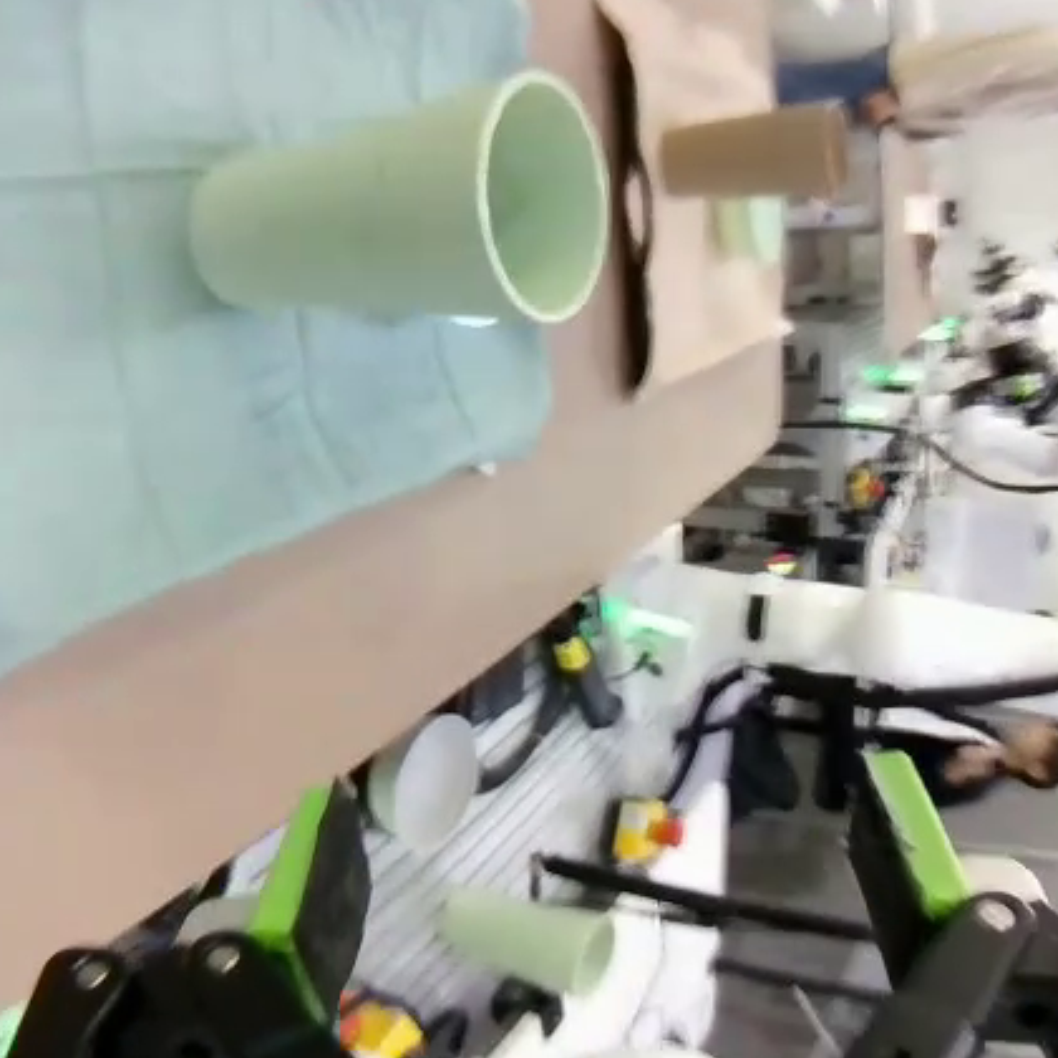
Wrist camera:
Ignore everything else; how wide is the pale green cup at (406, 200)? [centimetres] Approximately 7 cm.
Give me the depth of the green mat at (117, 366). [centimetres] 34 cm from the camera.
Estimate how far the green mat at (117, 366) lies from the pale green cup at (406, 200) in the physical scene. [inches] About 6 in.
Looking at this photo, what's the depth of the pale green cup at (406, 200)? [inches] 11 in, roughly.
